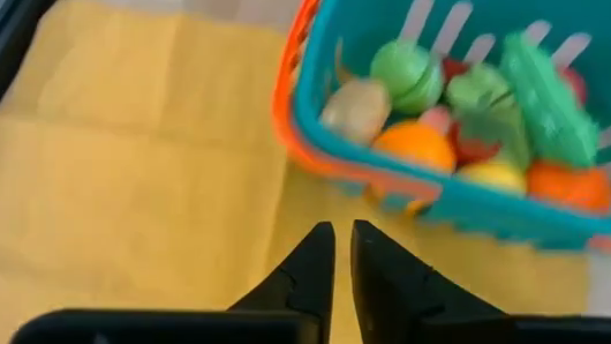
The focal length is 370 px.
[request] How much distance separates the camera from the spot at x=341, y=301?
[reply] 0.234 metres
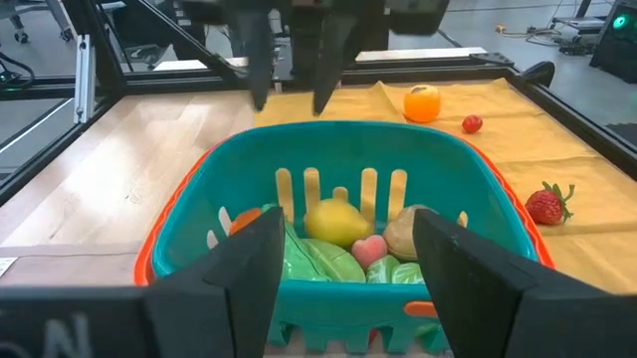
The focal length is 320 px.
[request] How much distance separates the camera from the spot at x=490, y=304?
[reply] 0.068 metres
